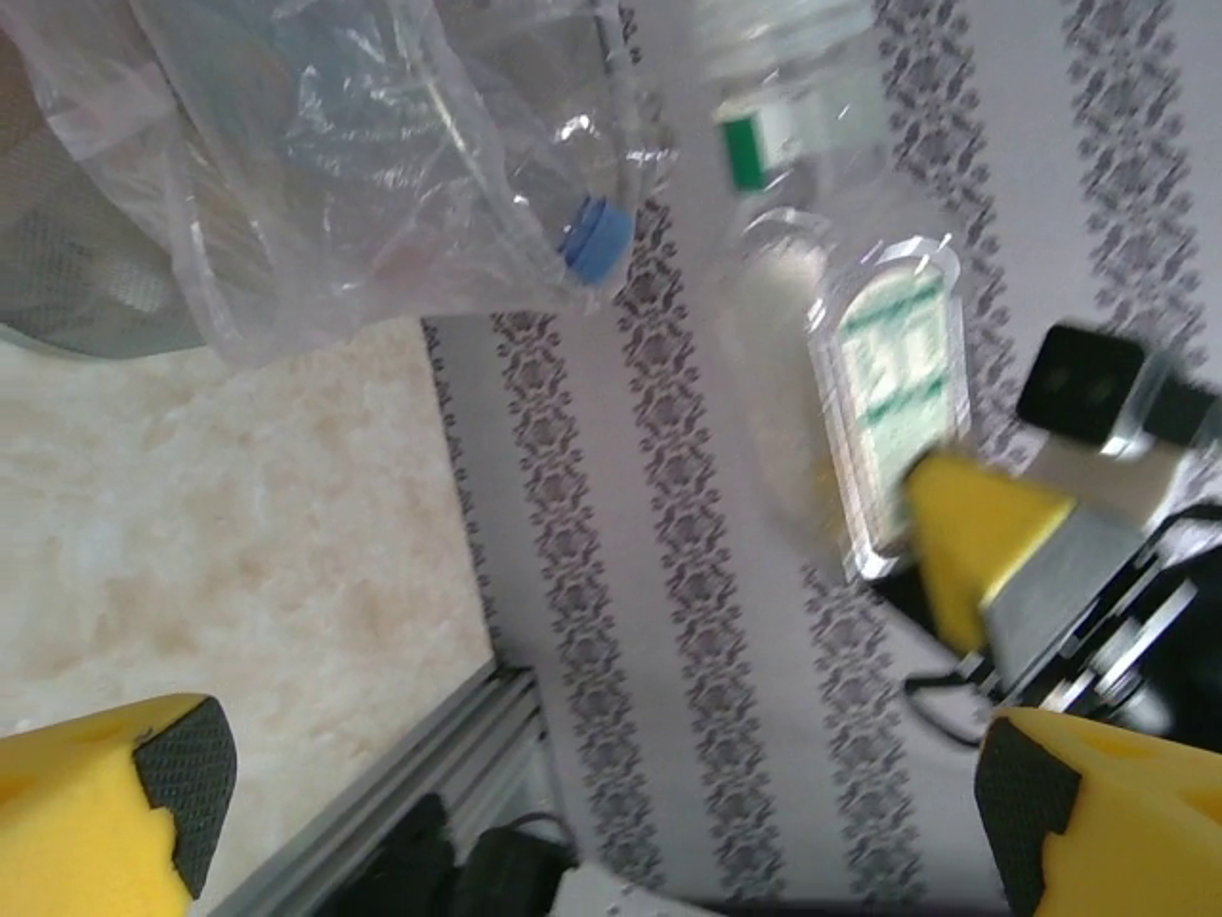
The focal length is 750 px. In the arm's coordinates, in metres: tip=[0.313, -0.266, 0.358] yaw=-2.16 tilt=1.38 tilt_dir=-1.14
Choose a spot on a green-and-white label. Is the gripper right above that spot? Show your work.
Green-and-white label: pixel (892, 333)
Going straight down, the gripper lands: left of the picture
Offset right in the picture ≈ 0.073 m
Offset up in the picture ≈ 0.110 m
Picture right, in the arm's axes = (cos(yaw), sin(yaw)) = (cos(-2.16), sin(-2.16)) = (-0.556, -0.831)
Picture up, in the arm's axes = (-sin(yaw), cos(yaw)) = (0.831, -0.556)
Move = offset right × picture right + offset up × picture up = 0.073 × (-0.556, -0.831) + 0.110 × (0.831, -0.556) = (0.051, -0.122) m
Target = tip + move = (0.313, -0.266) + (0.051, -0.122) = (0.364, -0.388) m
Distance to move = √(0.051² + (-0.122)²) = 0.132 m
Lined up (within 0.02 m)? 0.132 ≥ 0.02, so no
